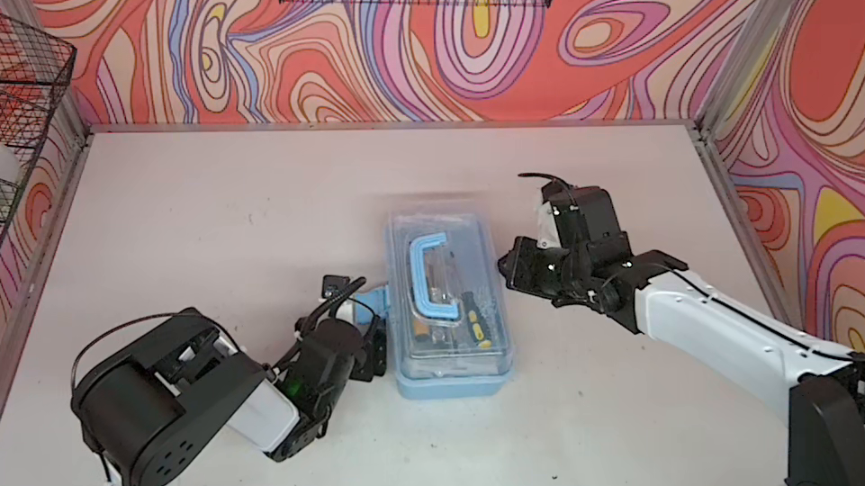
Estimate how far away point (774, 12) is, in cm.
107.7
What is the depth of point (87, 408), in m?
0.503
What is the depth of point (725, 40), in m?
1.152
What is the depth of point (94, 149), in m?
1.232
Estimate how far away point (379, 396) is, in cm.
90.3
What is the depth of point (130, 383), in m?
0.507
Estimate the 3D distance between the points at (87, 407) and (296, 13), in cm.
76.6
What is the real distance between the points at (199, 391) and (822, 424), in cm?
44.0
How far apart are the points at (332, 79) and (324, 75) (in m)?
0.017
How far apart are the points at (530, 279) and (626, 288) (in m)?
0.182
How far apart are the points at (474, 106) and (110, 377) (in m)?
0.900
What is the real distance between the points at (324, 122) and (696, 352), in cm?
83.7
